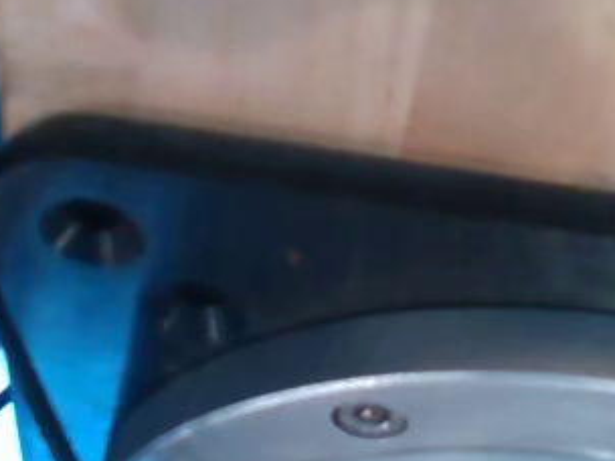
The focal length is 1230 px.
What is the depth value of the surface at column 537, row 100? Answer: Roughly 11.6 centimeters.
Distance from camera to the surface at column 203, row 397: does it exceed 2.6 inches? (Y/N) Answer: Y.
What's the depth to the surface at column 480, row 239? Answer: Roughly 12.4 centimeters.
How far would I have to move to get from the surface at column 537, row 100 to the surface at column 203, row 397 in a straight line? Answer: Roughly 5.3 centimeters.
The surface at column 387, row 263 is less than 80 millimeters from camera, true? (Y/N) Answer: N.
